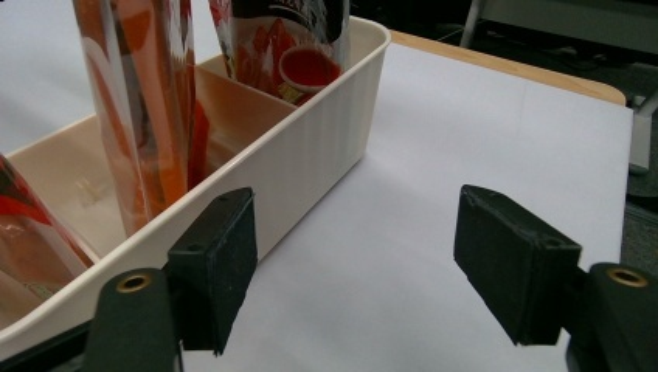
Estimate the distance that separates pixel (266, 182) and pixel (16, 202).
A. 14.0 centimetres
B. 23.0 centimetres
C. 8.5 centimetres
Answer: C
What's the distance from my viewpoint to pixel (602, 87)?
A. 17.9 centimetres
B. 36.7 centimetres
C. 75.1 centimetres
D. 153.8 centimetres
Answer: B
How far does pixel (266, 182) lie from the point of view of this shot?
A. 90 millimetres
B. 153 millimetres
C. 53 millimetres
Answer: B
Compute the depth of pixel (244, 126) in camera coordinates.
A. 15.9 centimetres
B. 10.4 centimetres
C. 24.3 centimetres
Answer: C
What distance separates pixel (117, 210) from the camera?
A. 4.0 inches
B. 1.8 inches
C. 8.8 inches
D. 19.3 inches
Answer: C
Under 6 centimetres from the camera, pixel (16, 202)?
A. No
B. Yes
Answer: A
